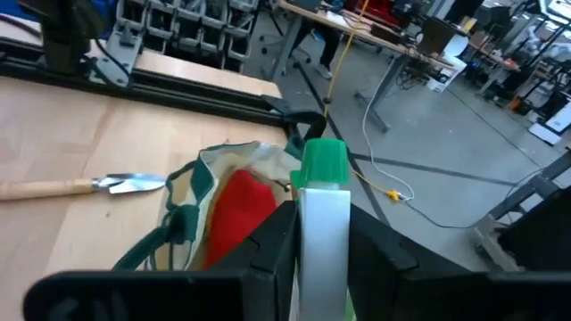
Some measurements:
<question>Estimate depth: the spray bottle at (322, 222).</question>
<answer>9 centimetres.</answer>
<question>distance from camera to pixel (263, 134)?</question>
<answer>54 centimetres.</answer>
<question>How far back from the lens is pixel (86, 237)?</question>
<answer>29 centimetres.</answer>
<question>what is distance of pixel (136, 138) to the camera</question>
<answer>41 centimetres.</answer>
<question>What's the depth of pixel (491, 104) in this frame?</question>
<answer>544 centimetres.</answer>
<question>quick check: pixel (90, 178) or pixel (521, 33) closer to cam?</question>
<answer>Pixel (90, 178).</answer>
